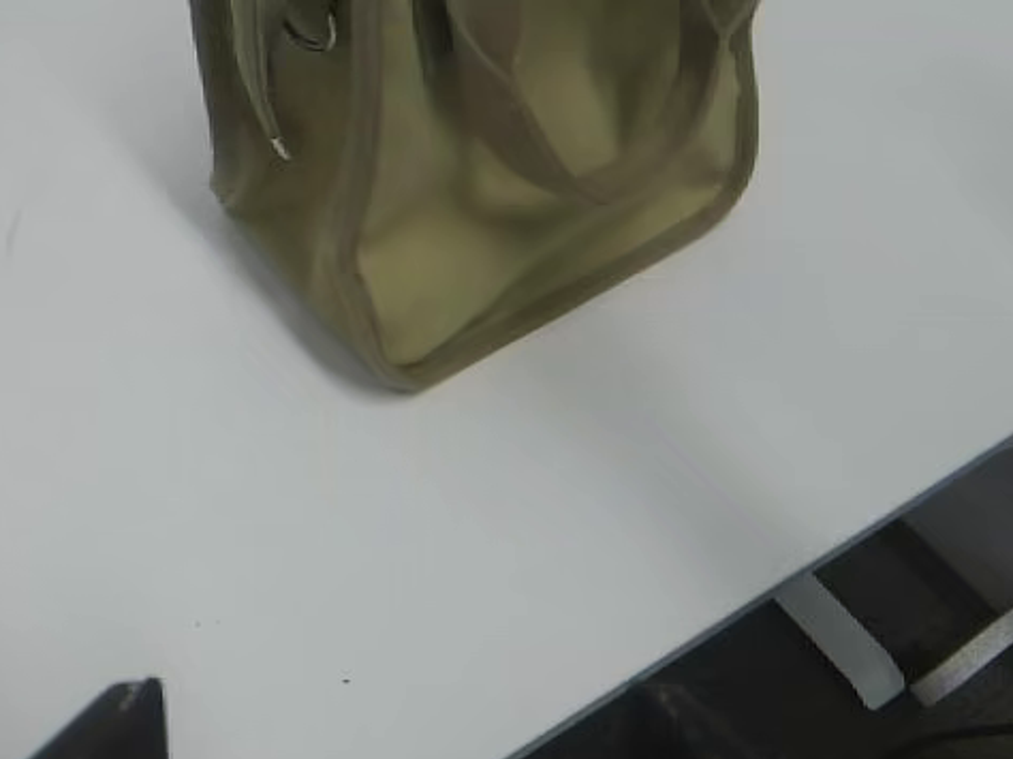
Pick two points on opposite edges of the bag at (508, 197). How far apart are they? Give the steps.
Physical size ≈ 23.8 cm
Opposite edges: (216, 197), (738, 197)
Size in pixels = 738 − 216 = 522 px
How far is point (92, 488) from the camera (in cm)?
40.4
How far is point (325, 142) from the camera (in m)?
0.40
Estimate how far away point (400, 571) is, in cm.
38.8
